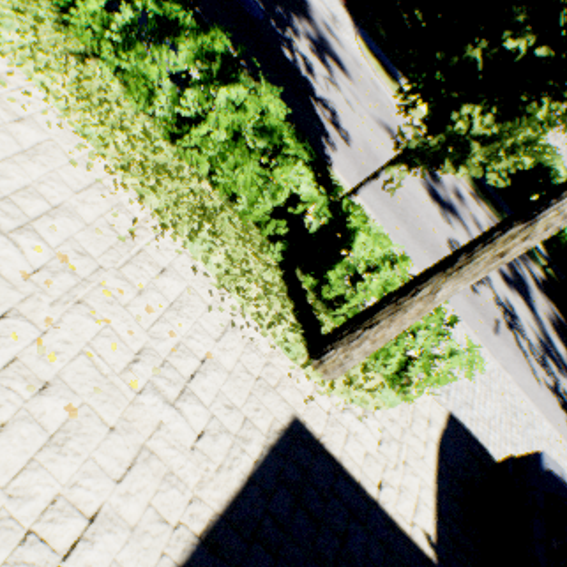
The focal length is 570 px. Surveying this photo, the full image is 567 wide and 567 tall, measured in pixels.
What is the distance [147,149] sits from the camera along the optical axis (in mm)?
8239

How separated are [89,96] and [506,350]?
11665mm

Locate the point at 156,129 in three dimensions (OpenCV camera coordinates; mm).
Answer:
(-1961, -2278, 8535)

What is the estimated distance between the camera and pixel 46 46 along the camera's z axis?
7.80 meters

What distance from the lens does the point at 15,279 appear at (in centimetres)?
535

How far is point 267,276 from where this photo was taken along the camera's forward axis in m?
8.85

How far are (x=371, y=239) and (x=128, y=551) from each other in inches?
246

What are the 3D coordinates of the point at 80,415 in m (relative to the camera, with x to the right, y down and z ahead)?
(-1.94, 1.27, 5.07)

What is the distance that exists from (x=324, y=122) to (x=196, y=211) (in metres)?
7.14

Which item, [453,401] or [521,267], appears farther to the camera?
[521,267]

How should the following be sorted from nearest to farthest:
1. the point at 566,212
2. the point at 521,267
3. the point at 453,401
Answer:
the point at 566,212 → the point at 453,401 → the point at 521,267

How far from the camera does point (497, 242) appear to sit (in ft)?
23.8

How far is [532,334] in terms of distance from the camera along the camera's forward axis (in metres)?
17.5

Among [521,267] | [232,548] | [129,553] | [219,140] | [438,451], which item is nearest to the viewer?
[129,553]

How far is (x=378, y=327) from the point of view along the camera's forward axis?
26.0 ft

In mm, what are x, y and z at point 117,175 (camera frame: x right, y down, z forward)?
(-2255, -1420, 7462)

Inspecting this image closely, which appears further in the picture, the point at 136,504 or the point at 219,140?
the point at 219,140

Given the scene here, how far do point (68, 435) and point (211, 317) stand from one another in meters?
2.80

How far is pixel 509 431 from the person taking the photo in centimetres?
1228

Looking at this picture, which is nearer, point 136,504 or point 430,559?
point 136,504

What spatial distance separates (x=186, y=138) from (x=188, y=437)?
183 inches

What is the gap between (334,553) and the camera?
6.61 m

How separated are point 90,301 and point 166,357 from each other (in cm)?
108
